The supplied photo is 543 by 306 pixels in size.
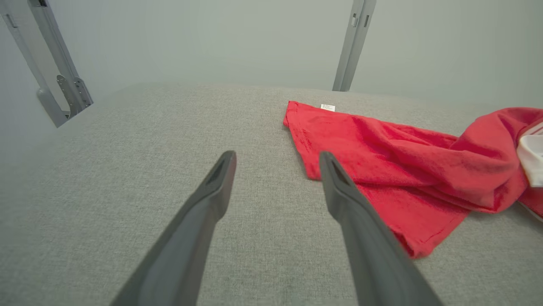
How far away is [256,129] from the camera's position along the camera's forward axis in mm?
299

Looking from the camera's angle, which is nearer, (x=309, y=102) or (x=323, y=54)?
(x=309, y=102)

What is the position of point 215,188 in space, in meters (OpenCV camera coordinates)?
(-0.022, 0.016, 0.085)

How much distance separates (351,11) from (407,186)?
1.973ft

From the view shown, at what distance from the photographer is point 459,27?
65.5 cm

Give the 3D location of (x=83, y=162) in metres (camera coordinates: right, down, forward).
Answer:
(-0.218, 0.017, 0.234)

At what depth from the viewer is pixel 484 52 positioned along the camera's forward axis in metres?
0.71

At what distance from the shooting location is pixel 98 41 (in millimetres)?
621

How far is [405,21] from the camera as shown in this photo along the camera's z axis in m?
0.64

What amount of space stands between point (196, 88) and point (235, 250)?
0.32 m

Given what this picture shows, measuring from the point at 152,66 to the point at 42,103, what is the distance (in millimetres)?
348

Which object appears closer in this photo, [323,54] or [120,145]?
[120,145]

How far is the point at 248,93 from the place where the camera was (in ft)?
1.28

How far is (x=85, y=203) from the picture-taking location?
19.6 centimetres

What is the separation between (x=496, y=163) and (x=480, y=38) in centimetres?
81.3

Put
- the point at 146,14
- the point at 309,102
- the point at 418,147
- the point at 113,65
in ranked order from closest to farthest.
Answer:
the point at 418,147, the point at 309,102, the point at 146,14, the point at 113,65

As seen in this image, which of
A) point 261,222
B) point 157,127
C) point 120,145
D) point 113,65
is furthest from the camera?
point 113,65

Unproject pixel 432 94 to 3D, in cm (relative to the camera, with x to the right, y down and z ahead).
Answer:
(65.8, -21.8, 82.4)

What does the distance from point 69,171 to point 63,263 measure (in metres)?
0.11

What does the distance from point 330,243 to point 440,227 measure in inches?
4.55

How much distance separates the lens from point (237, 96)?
1.240ft

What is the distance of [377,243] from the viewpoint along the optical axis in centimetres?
6.4

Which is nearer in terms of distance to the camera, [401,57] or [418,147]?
[418,147]
